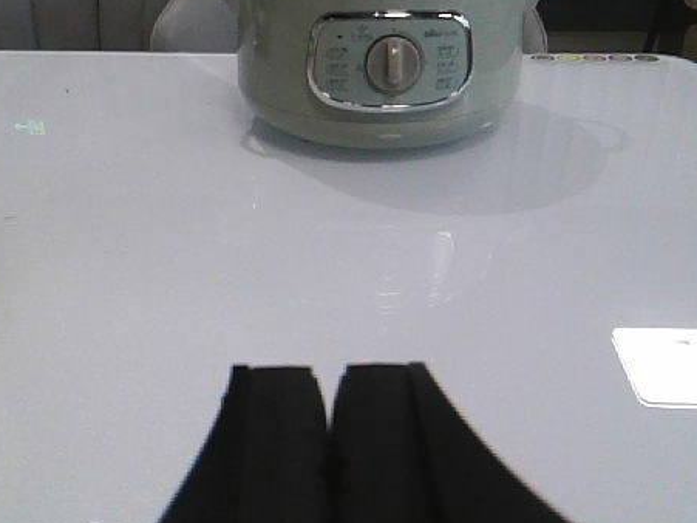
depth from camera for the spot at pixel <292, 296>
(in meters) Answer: 0.442 meters
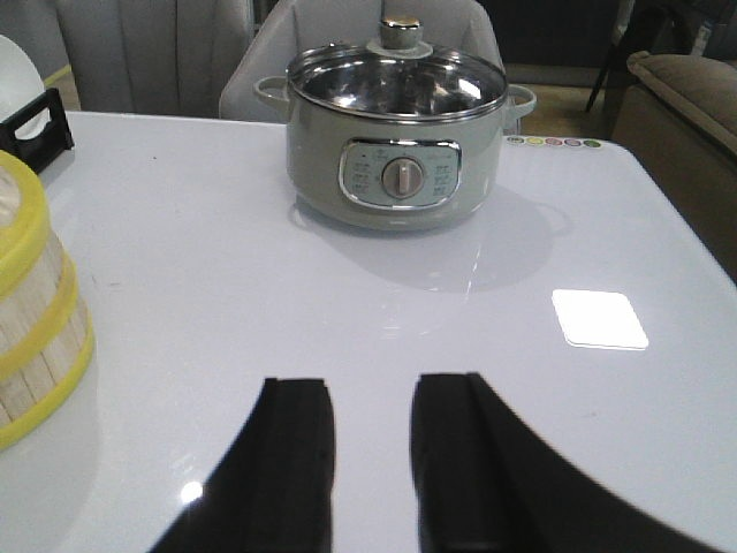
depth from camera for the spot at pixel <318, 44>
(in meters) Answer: 0.930 meters
